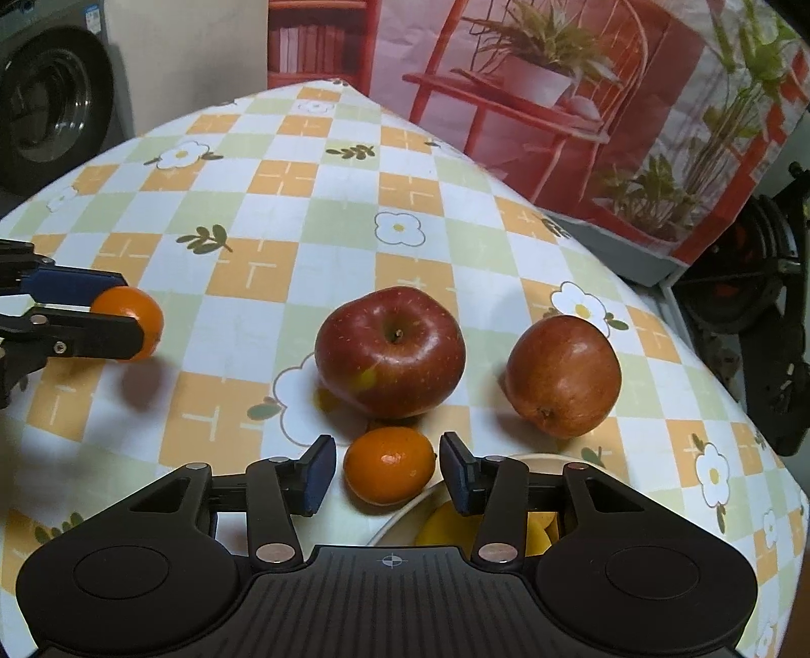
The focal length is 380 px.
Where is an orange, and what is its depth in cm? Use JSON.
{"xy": [389, 464], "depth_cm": 15.5}
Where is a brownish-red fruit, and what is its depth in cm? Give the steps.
Pixel: (389, 353)
Opposite edges: (322, 381), (460, 328)
Apparent span = sqrt((460 - 322)**2 + (381 - 328)**2) = 148 px
Physical span ~ 6.5 cm
Depth = focal length * physical span / apparent span = 380 * 6.5 / 148 = 16.7 cm
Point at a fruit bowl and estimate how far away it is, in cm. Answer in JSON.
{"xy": [403, 526], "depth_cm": 14.7}
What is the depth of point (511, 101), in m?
0.60
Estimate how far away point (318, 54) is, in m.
0.53
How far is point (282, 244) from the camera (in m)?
0.25
